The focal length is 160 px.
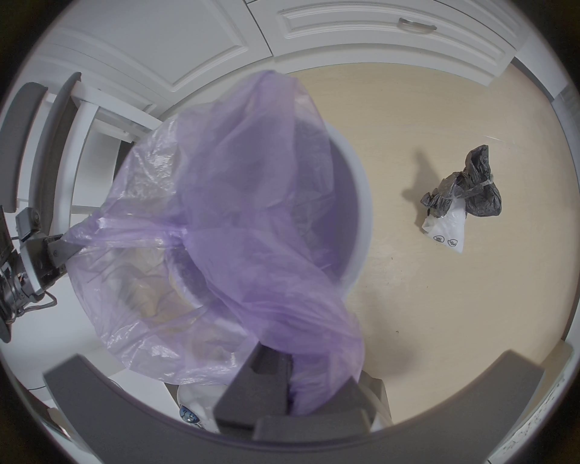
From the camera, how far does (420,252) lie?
0.284 metres

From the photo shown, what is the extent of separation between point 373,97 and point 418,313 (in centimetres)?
55.8

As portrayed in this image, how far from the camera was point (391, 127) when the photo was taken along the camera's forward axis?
0.297m

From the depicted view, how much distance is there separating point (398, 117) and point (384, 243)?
0.320m

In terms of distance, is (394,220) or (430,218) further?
(394,220)

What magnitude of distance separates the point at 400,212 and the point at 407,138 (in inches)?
7.39

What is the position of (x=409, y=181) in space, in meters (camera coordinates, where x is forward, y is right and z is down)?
(0.290, 0.268, -0.115)

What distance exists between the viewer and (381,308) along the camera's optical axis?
12.09 inches

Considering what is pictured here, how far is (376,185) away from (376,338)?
0.360 m

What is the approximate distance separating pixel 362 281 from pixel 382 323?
122mm

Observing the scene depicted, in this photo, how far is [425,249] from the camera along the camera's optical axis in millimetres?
280

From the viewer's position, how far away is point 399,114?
28.7cm

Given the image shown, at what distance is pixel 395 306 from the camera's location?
0.976 feet

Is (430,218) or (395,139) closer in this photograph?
(430,218)

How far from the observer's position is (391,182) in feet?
0.994

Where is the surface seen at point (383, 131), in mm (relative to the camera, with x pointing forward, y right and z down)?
(303, 226, -243)

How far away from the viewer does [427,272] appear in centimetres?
27.8

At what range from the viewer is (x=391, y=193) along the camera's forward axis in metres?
0.303

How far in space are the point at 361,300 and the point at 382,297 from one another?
0.166 ft

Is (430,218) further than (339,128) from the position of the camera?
No

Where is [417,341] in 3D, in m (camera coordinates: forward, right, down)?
(0.276, 0.325, 0.277)
